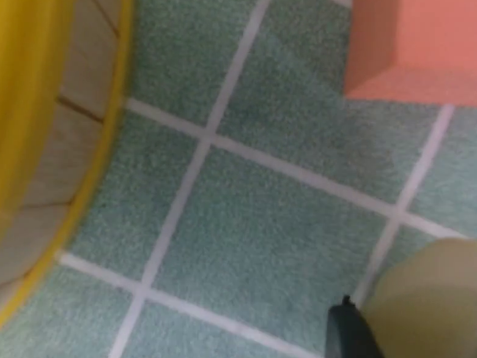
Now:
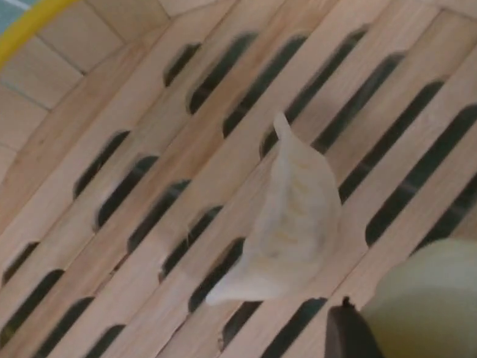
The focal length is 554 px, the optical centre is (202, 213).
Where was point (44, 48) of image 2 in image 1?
out of view
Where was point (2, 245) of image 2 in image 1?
out of view
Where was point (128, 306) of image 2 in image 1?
out of view
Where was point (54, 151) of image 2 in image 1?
out of view
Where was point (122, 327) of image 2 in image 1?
out of view
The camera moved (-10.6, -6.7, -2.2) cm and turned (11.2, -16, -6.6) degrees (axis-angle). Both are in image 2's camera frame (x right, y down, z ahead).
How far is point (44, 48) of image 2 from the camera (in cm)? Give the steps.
Match in image 1: out of view, so can't triangulate
Depth ≈ 15.7 cm
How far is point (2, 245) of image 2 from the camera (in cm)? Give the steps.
Match in image 1: out of view, so can't triangulate
Depth ≈ 18.1 cm
